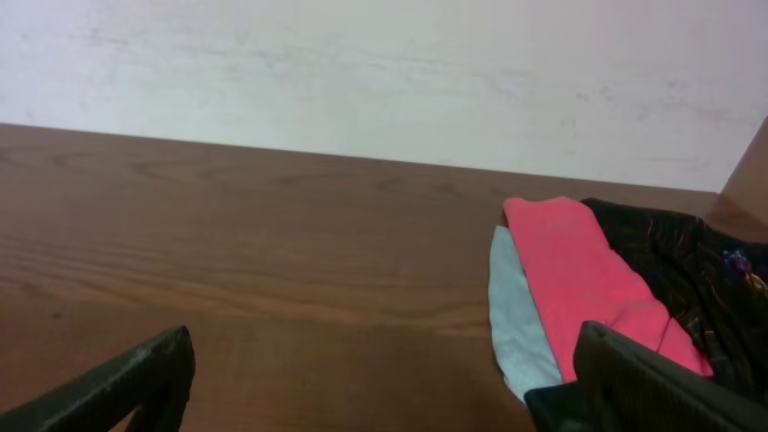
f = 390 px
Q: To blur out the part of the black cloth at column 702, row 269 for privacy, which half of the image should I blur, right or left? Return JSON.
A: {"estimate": "right"}
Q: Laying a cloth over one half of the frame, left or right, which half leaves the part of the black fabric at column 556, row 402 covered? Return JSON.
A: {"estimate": "right"}
